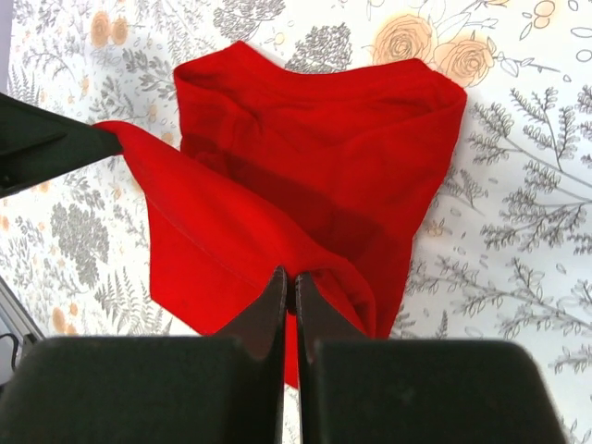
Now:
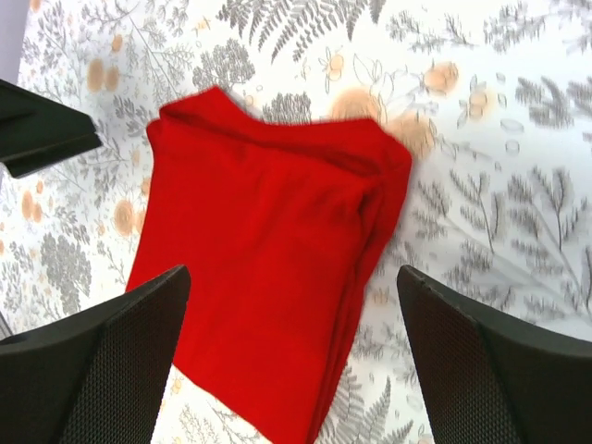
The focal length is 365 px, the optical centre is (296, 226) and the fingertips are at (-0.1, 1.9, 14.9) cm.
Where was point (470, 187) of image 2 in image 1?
[534, 105]
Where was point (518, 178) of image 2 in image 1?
[590, 89]
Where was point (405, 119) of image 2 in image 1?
[460, 40]
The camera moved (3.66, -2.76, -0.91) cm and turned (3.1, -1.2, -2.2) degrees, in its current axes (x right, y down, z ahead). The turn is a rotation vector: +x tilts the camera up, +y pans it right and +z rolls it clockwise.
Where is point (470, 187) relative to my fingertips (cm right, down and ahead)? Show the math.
Match in image 1: (534, 105)
Lens distortion: small
With the camera's turn undone = (534, 105) rotated by (-3.1, 1.2, 2.2) degrees = (545, 134)
Parallax in x = 545 − 470 = 75 px
Pixels from centre = 545 − 296 = 249 px
Depth = (focal length × move right − pixels from centre × move ahead) / parallax = (365 × 3.66 − 249 × (-0.91)) / 75 = (1335.9 − (-226.59)) / 75 = 1562.49 / 75 = 20.8 cm
Right of the camera = (x − centre x) × depth / focal length = (470 − 296) × 20.8 / 365 = 9.9 cm
Down from the camera = (y − centre y) × depth / focal length = (187 − 226) × 20.8 / 365 = -2.2 cm
Offset = (right, down, depth) − fingertips = (9.9, -2.2, 20.8) − (-0.1, 1.9, 14.9) = (10.0, -4.1, 5.9) cm
Is that point where the fingertips would close? no
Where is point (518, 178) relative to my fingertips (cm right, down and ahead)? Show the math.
Match in image 1: (590, 89)
Lens distortion: small
With the camera's turn undone = (590, 89) rotated by (-3.1, 1.2, 2.2) degrees = (602, 120)
Parallax in x = 602 − 518 = 84 px
Pixels from centre = 602 − 296 = 306 px
Depth = (focal length × move right − pixels from centre × move ahead) / parallax = (365 × 3.66 − 306 × (-0.91)) / 84 = (1335.9 − (-278.46)) / 84 = 1614.36 / 84 = 19.2 cm
Right of the camera ≈ 11.8 cm
Down from the camera ≈ -2.6 cm
Offset = (right, down, depth) − fingertips = (11.8, -2.6, 19.2) − (-0.1, 1.9, 14.9) = (11.9, -4.5, 4.3) cm
Is that point where the fingertips would close? no
